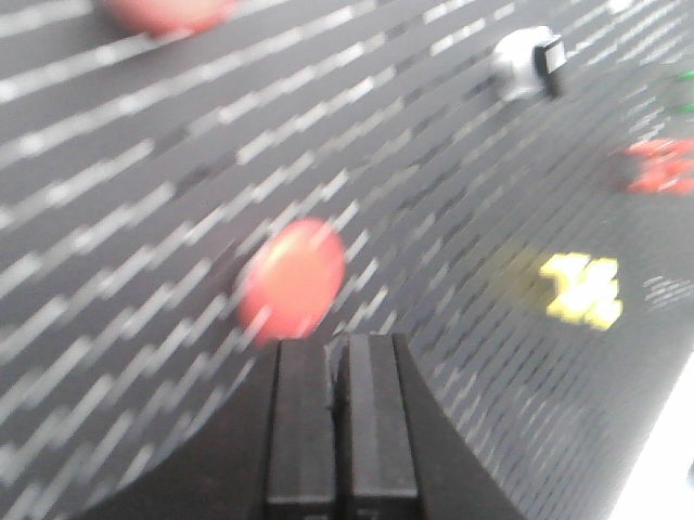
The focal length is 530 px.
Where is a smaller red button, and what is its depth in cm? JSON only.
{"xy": [290, 286], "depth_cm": 20.7}
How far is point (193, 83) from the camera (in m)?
0.192
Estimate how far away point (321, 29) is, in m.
0.226
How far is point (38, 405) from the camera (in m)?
0.167
